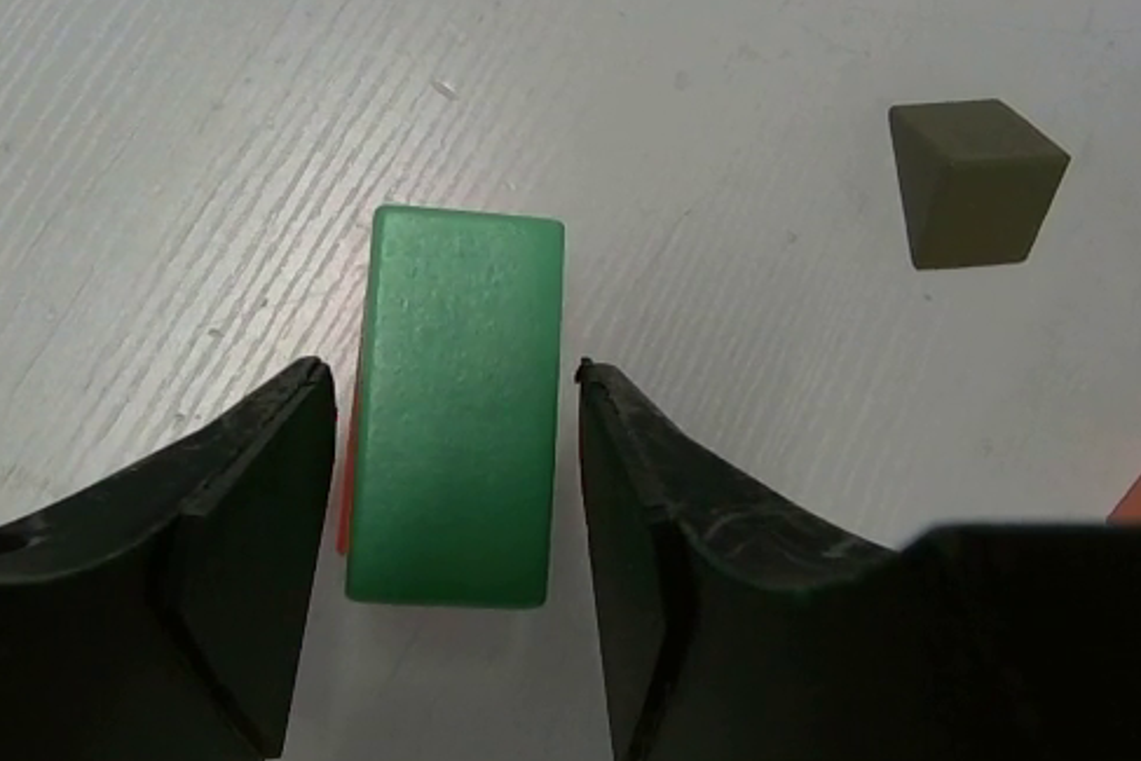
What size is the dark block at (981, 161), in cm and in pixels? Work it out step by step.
Real size ≈ 3.8 cm
Edge pixels: (977, 102), (989, 263)
Apparent size = √((989 - 977)² + (263 - 102)²) = 161 px
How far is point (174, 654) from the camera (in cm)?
7.7
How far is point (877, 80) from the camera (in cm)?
21.8
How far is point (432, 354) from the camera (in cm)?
13.8
